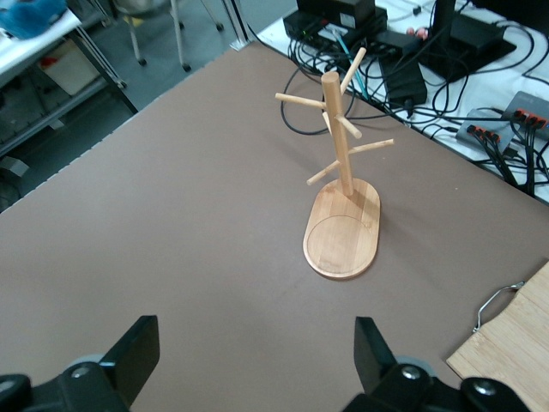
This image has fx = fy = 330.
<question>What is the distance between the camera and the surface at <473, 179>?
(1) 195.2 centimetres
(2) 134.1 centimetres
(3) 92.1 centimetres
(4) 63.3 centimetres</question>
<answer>4</answer>
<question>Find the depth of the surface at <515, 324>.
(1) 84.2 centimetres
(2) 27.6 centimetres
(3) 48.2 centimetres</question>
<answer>3</answer>
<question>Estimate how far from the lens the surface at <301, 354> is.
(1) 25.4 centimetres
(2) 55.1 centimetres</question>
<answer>2</answer>
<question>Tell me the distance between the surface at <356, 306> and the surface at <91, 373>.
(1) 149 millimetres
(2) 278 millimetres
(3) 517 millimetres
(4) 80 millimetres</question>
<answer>3</answer>
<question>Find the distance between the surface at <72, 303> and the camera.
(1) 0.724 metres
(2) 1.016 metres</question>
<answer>1</answer>
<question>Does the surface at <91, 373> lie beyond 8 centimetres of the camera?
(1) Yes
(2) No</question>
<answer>1</answer>
